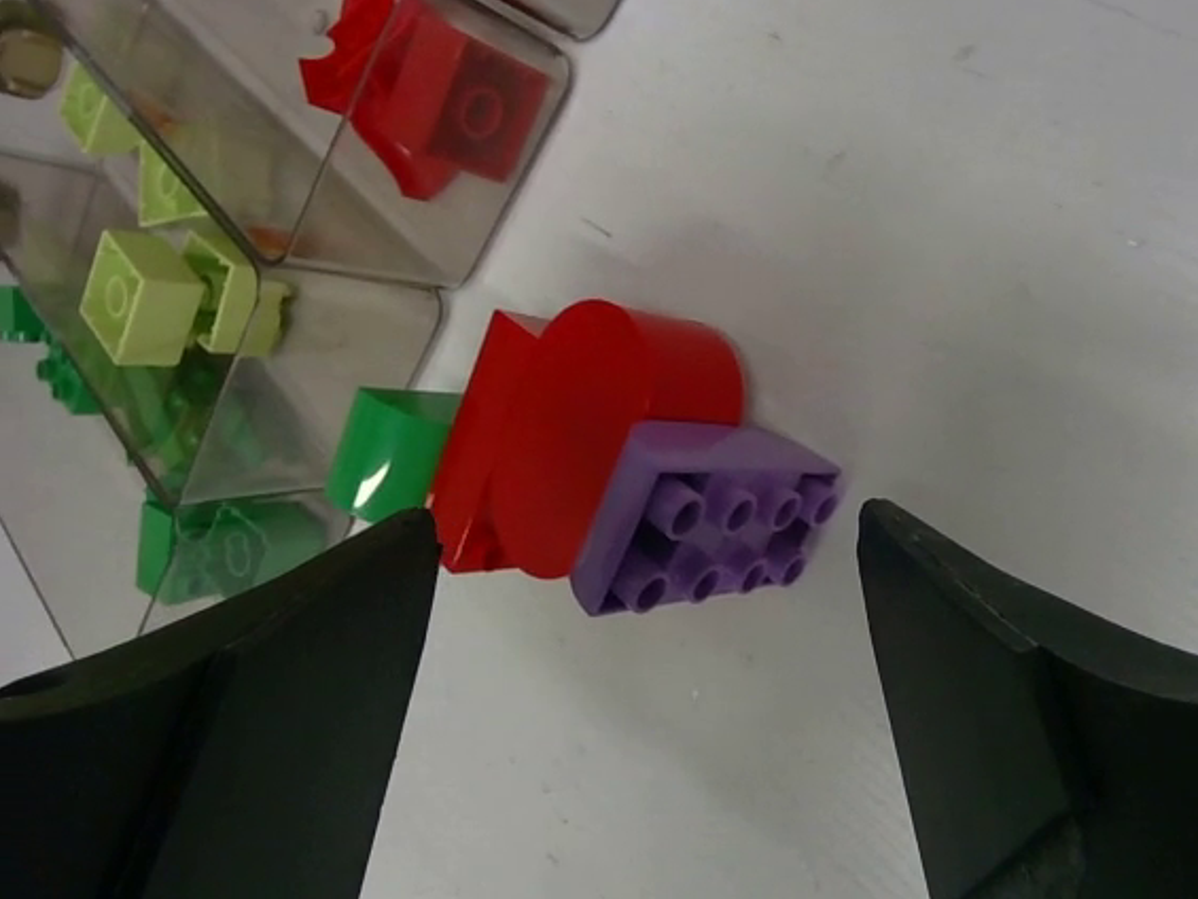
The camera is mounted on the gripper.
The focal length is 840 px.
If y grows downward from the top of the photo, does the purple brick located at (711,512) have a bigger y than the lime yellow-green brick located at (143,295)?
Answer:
yes
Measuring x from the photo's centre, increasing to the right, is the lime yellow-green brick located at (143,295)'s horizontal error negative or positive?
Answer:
negative
